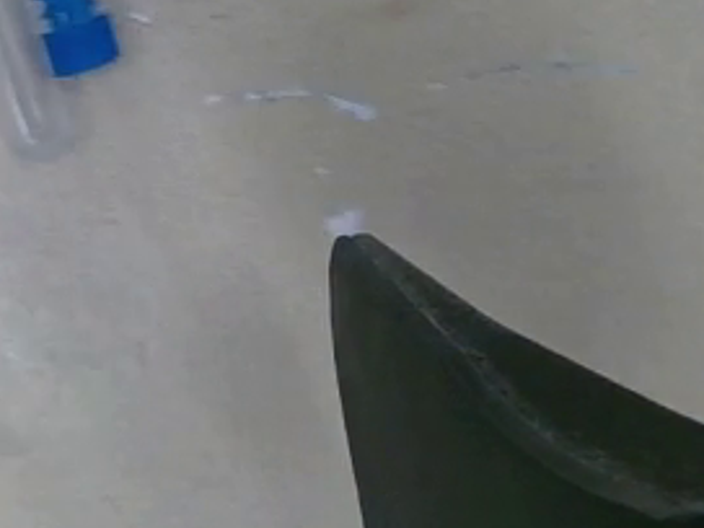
The spot at pixel (506, 425) lies at roughly 9cm from the camera.
The actual distance between the spot at pixel (319, 213) and the spot at pixel (599, 172) is close to 5cm.
From the lens, the spot at pixel (376, 446) is about 13cm away.
The distance between the camera and the spot at pixel (591, 327) comes out to 23cm.
The extra depth of the spot at pixel (599, 172) over the spot at pixel (430, 350) is 11cm.
The spot at pixel (353, 110) has a depth from the camera of 21cm.
